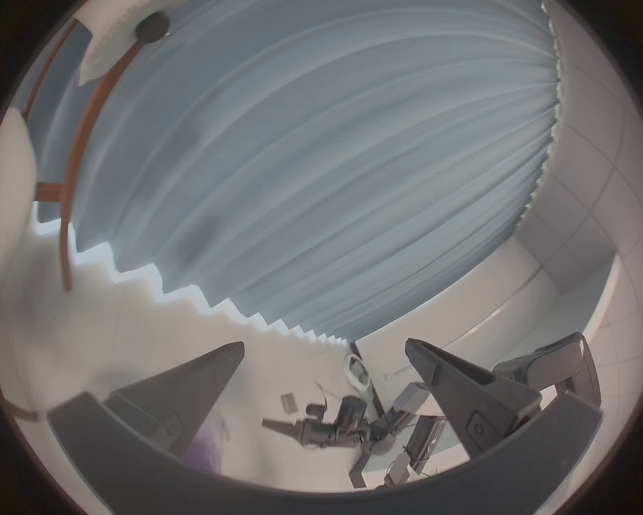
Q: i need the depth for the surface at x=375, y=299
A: 118.6 centimeters
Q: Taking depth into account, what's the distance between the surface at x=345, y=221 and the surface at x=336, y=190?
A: 10.6 centimeters
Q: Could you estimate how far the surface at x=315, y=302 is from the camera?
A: 97.9 centimeters
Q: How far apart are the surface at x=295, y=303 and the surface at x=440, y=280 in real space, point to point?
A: 136.5 centimeters
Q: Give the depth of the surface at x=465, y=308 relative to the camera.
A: 160.3 centimeters
